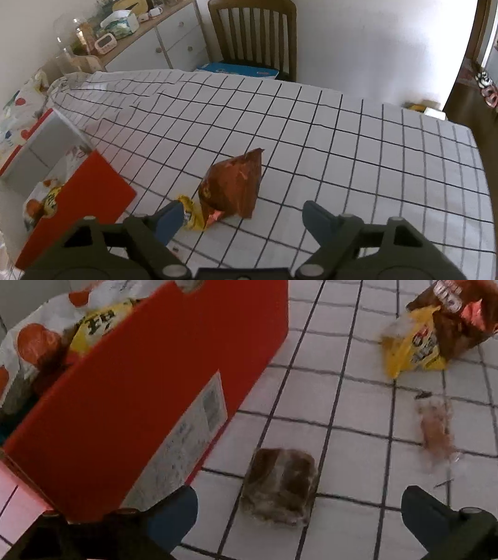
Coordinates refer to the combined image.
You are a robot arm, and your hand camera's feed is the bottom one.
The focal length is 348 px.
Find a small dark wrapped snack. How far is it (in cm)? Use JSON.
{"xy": [279, 486], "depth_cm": 15.5}
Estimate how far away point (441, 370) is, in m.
0.246
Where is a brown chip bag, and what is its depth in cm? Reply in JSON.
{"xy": [471, 311], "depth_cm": 23.3}
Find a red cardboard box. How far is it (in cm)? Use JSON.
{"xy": [155, 386], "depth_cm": 13.1}
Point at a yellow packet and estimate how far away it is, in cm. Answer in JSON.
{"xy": [415, 348], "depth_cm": 22.7}
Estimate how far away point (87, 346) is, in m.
0.161
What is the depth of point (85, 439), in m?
0.099
